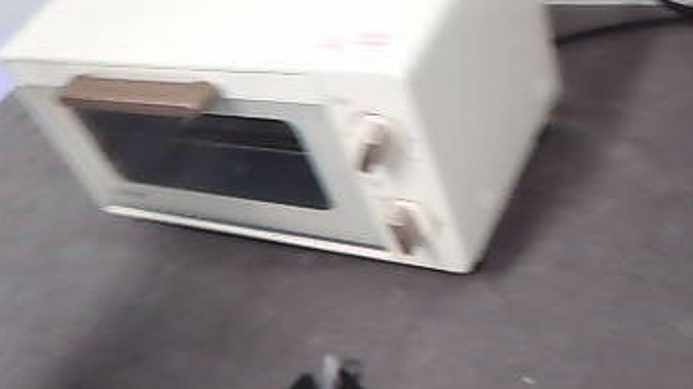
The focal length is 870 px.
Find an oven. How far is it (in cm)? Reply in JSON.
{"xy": [297, 87], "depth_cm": 53.3}
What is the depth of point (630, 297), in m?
0.576
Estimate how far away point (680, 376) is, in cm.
52.6
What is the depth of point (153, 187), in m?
0.718
